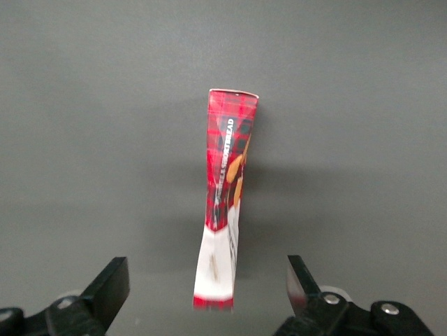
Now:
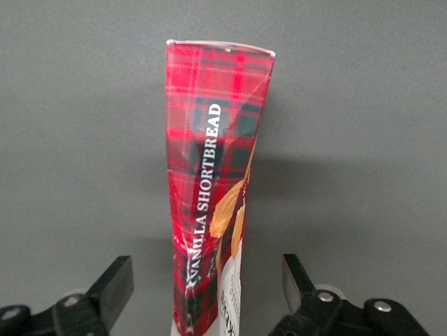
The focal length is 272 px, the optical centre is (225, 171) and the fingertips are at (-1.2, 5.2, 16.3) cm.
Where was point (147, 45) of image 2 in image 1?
[184, 75]
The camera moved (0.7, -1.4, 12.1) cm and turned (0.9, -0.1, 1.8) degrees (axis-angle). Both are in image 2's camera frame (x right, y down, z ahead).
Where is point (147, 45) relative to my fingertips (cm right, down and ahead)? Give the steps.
Match in image 1: (184, 75)
Lens distortion: small
With the camera's turn undone = (184, 75) rotated by (-0.9, 0.1, -1.8) degrees = (182, 81)
Parallax in y = 81 - 45 = 36 px
Pixels from centre = 81 - 171 = -90 px
Depth = (focal length * move down - pixels from centre * move ahead) / parallax = (272 * (-1.4) - (-90) * 12.1) / 36 = (-380.8 - (-1089)) / 36 = 708.2 / 36 = 19.7 cm
Right of the camera = (x - centre x) * depth / focal length = (147 - 225) * 19.7 / 272 = -5.6 cm
Down from the camera = (y - centre y) * depth / focal length = (45 - 171) * 19.7 / 272 = -9.1 cm
Offset = (right, down, depth) - fingertips = (-5.6, -9.1, 19.7) - (-1.2, 5.2, 16.3) = (-4.4, -14.3, 3.4) cm
Between the fingers? no
